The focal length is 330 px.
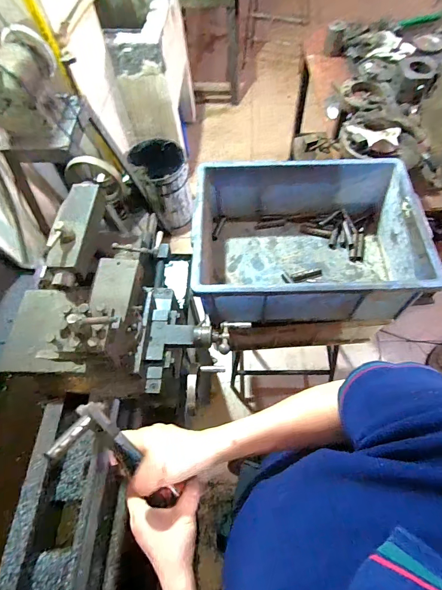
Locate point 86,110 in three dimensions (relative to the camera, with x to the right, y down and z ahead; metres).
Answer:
(-0.447, -0.618, 1.157)

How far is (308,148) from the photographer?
69.36 inches

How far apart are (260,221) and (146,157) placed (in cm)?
110.3

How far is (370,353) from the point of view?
4.744ft

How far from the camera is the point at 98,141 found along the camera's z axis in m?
1.239

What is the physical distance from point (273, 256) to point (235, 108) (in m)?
2.026

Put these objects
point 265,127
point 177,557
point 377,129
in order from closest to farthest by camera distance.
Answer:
point 177,557, point 377,129, point 265,127

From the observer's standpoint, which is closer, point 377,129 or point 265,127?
point 377,129

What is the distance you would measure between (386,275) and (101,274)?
65.2 cm

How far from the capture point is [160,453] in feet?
1.228

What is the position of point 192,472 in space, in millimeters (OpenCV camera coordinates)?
(-31, 200, 362)

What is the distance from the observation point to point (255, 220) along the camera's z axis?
87.5 cm

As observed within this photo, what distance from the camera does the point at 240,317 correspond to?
0.718 metres

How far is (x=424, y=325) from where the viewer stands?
1.490 metres

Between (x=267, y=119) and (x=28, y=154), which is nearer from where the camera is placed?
(x=28, y=154)

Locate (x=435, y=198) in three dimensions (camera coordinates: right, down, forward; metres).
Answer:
(0.653, -0.291, 0.947)

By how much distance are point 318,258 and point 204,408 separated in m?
0.870

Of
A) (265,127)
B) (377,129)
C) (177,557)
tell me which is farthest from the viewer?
(265,127)

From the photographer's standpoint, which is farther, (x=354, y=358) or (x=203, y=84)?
(x=203, y=84)

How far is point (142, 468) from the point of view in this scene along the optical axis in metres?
0.369

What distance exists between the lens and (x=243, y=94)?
2520mm

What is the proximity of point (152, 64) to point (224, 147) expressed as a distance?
669 mm

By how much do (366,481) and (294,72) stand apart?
2877 millimetres
